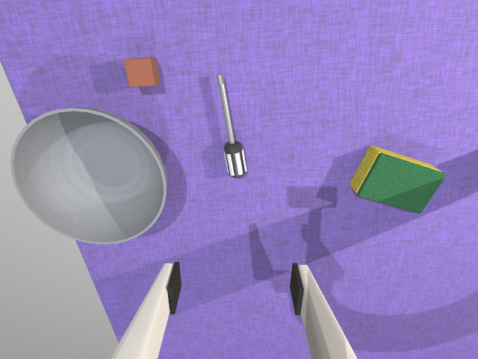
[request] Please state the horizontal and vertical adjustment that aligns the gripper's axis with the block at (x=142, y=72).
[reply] That's 3.9 inches to the left and 3.2 inches up.
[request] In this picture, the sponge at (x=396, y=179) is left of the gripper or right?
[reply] Looks like right.
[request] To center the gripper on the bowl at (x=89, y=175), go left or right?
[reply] The bowl at (x=89, y=175)? left.
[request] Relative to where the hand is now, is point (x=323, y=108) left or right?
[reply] Right, I think.
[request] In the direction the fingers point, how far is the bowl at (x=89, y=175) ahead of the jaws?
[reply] Around 8.9 inches forward.
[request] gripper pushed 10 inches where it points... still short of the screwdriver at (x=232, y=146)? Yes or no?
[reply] no
